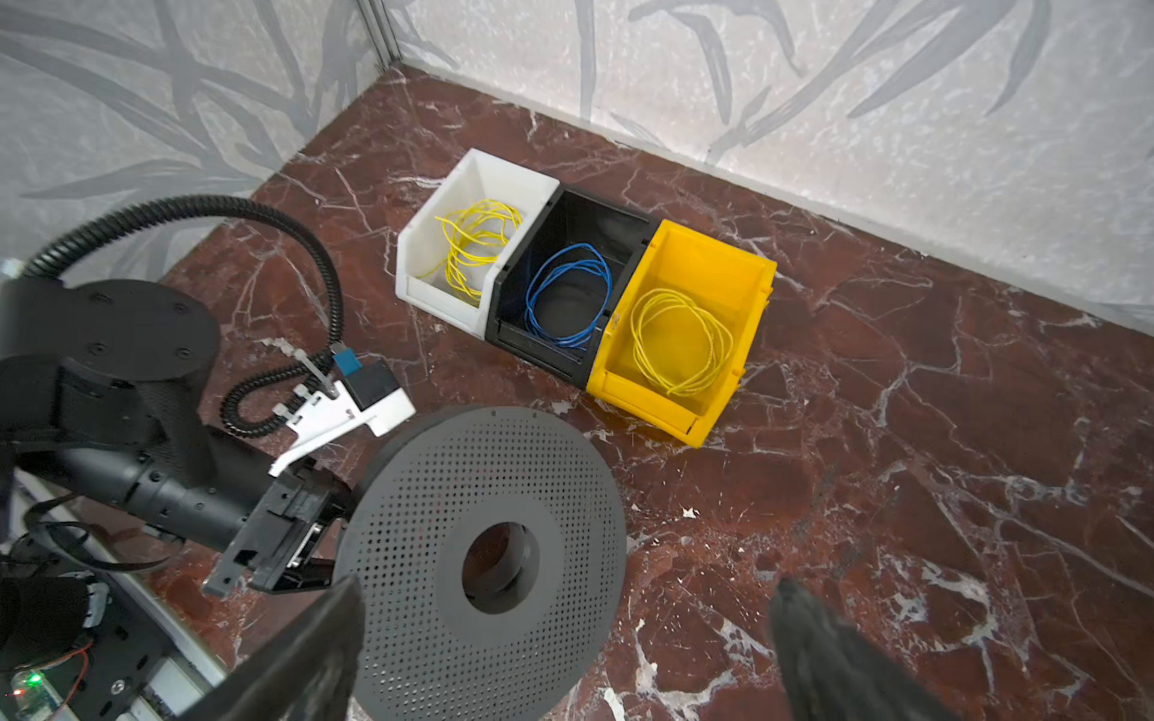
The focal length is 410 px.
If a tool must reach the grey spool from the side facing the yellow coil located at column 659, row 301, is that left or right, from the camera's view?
right
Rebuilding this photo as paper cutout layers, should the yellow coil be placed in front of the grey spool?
no
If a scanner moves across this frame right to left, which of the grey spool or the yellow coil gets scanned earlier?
the yellow coil
